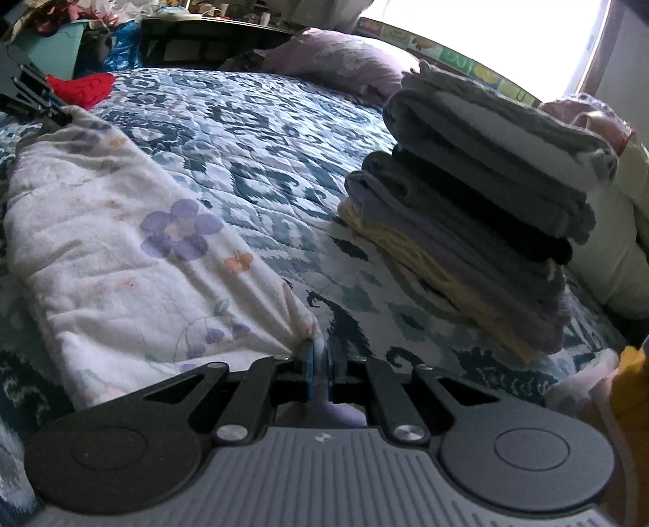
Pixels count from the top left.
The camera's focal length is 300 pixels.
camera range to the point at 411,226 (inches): 10.9
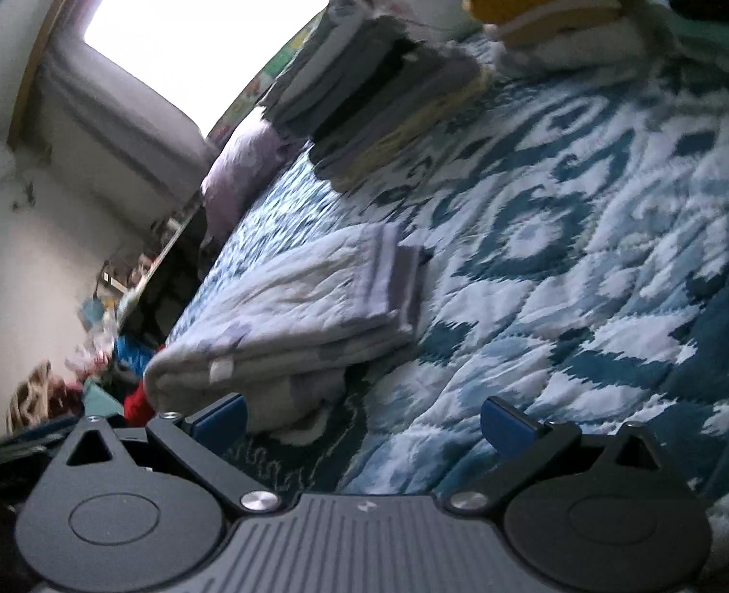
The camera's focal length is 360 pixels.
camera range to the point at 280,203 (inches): 34.1
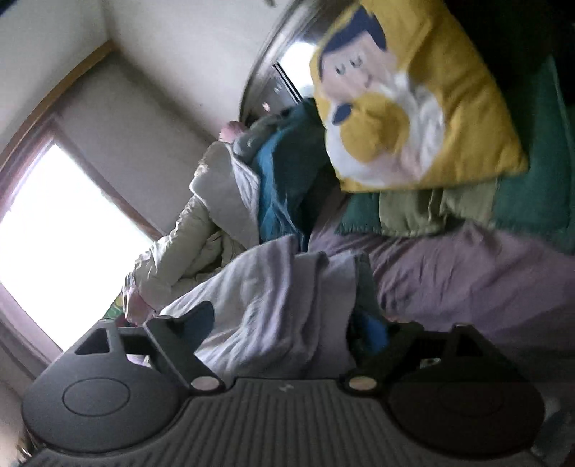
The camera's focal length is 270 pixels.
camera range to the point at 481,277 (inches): 8.9
